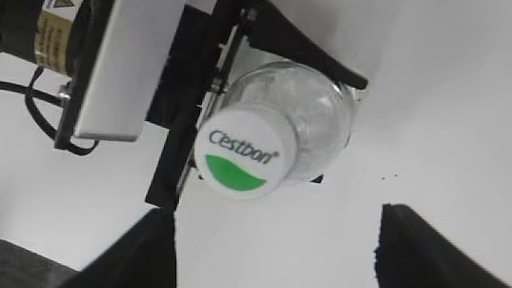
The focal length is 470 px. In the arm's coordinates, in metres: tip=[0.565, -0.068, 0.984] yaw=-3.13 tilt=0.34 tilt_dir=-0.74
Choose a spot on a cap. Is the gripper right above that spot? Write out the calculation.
Cap: pixel (244, 151)
Spot straight below the gripper: (328, 156)
Offset right in the picture ≈ -0.019 m
Offset up in the picture ≈ 0.016 m
Picture right, in the arm's axes = (cos(yaw), sin(yaw)) = (cos(-3.13), sin(-3.13)) = (-1.000, -0.012)
Picture up, in the arm's axes = (-sin(yaw), cos(yaw)) = (0.012, -1.000)
Move = offset right × picture right + offset up × picture up = -0.019 × (-1.000, -0.012) + 0.016 × (0.012, -1.000) = (0.019, -0.016) m
New position = tip + move = (0.565, -0.068) + (0.019, -0.016) = (0.584, -0.084) m
Distance to move = √(0.019² + (-0.016)²) = 0.025 m
Lined up (within 0.02 m)? 0.025 ≥ 0.02, so no
